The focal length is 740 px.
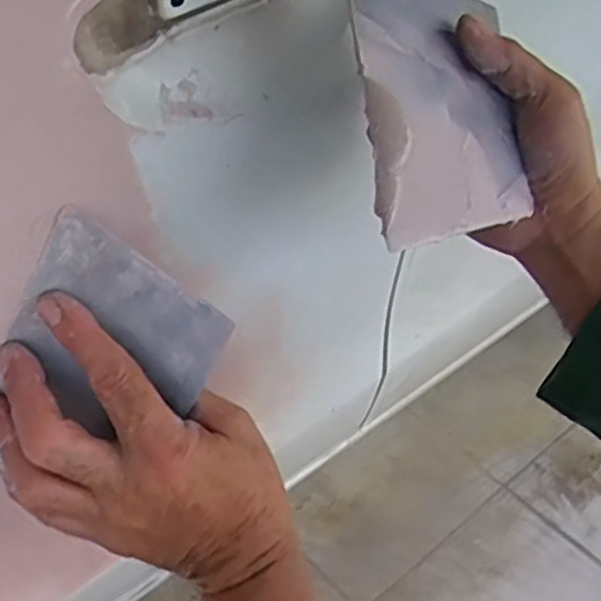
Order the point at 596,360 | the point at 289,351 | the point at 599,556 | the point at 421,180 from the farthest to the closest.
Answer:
the point at 599,556
the point at 289,351
the point at 596,360
the point at 421,180

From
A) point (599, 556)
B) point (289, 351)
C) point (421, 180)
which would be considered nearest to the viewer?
point (421, 180)

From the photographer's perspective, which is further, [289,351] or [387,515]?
[387,515]

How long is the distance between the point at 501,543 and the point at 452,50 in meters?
0.82

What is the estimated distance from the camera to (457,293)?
71.8 cm

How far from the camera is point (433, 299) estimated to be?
26.79 inches

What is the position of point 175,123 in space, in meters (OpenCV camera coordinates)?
(-0.062, -0.088, 0.366)

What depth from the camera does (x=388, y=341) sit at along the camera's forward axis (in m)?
0.66

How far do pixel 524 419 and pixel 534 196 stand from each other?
92.4 cm

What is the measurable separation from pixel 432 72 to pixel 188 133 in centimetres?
12.4

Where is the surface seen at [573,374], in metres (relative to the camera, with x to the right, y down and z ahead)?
(0.157, 0.043, 0.422)

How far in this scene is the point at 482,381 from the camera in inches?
47.77

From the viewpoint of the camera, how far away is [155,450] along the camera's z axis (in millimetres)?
349

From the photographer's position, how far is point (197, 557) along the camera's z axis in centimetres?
36.2

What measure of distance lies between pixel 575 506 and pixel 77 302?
90.9 centimetres

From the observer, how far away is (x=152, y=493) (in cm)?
35.0

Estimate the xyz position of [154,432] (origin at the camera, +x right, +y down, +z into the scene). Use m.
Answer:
(-0.069, 0.062, 0.351)

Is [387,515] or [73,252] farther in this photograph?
[387,515]

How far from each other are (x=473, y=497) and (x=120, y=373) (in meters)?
0.82

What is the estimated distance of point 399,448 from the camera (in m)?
1.12

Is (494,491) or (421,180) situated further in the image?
(494,491)

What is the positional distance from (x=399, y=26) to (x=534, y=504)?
0.88m

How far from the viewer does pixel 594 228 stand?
1.270 feet
